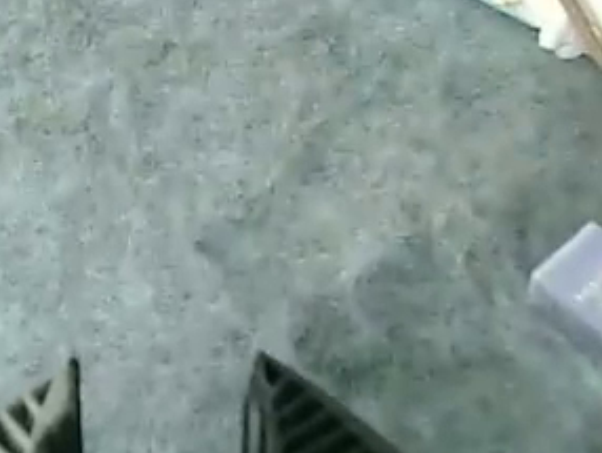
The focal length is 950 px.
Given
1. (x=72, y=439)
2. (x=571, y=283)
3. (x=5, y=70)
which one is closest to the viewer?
(x=72, y=439)

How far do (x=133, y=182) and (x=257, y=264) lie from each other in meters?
0.03

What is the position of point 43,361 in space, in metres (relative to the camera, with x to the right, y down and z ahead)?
(-0.052, 0.027, 0.188)

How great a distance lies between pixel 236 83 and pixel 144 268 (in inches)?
1.83

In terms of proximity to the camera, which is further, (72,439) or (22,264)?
(22,264)

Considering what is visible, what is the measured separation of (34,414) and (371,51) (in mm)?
121

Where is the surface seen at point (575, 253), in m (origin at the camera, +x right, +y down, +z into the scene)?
(0.046, 0.005, 0.170)

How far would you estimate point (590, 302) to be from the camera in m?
0.17

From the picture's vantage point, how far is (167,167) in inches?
7.98

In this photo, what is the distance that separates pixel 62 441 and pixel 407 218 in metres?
0.10

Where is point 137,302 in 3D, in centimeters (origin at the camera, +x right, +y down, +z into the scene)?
(-3.3, 1.5, 19.1)

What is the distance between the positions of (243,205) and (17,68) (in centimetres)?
6.9

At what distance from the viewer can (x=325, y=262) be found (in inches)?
7.41

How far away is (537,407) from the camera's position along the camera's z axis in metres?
0.17

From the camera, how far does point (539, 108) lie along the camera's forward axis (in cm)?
19.5

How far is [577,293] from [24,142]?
121 mm

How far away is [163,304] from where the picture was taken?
0.19 m

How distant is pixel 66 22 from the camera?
22.4cm

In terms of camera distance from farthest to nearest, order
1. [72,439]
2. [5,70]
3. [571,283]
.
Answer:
[5,70] > [571,283] > [72,439]

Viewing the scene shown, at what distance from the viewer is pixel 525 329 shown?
177 millimetres

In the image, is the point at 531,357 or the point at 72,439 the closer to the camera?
the point at 72,439

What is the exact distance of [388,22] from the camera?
0.687 feet

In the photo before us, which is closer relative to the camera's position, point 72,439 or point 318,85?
point 72,439
